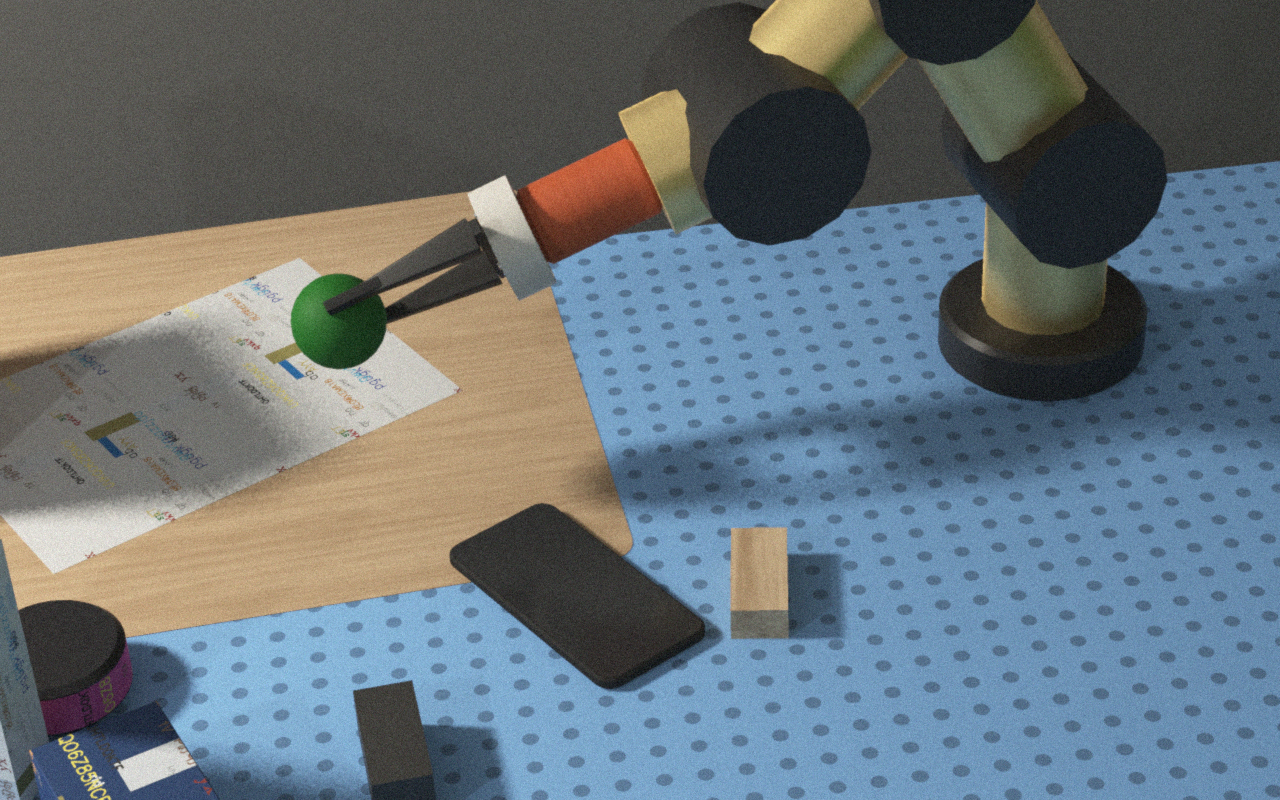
(1) Need depth of the ball at (340, 329) from the camera.
A) 1.52 m
B) 0.35 m
C) 0.17 m
D) 0.73 m
Solution: A
(2) what depth is the block at (759, 583) at
A) 1.52 m
B) 0.81 m
C) 2.84 m
D) 5.31 m
Solution: A
(3) How much distance separates the camera from the spot at pixel (3, 555)?
A) 0.70 m
B) 0.36 m
C) 1.35 m
Solution: C
(4) Give the depth of the phone at (577, 595) relative to the camera.
A) 1.53 m
B) 2.67 m
Solution: A
(5) closer to camera: the spot at pixel (871, 104) or the spot at pixel (319, 336)?
A) the spot at pixel (871, 104)
B) the spot at pixel (319, 336)
Solution: B
(6) the depth at the spot at pixel (1155, 177)?
A) 0.93 m
B) 1.62 m
Solution: B
